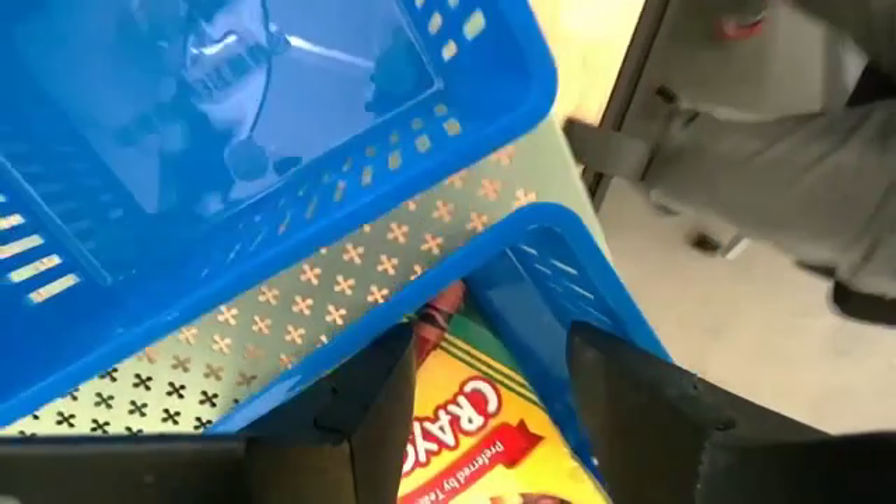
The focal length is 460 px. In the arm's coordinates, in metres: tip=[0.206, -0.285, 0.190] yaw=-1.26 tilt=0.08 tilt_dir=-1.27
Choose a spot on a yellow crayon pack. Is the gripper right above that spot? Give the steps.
Yellow crayon pack: pixel (469, 413)
Spot straight below the gripper: (484, 308)
Offset right in the picture ≈ -0.006 m
Offset up in the picture ≈ -0.025 m
Picture right, in the arm's axes = (cos(yaw), sin(yaw)) = (cos(-1.26), sin(-1.26)) = (0.306, -0.952)
Picture up, in the arm's axes = (-sin(yaw), cos(yaw)) = (0.952, 0.306)
Move = offset right × picture right + offset up × picture up = -0.006 × (0.306, -0.952) + (-0.025) × (0.952, 0.306) = (-0.026, -0.002) m
New position = tip + move = (0.206, -0.285) + (-0.026, -0.002) = (0.180, -0.287) m
Distance to move = √((-0.026)² + (-0.002)²) = 0.026 m
Lined up (within 0.02 m)? 0.026 ≥ 0.02, so no
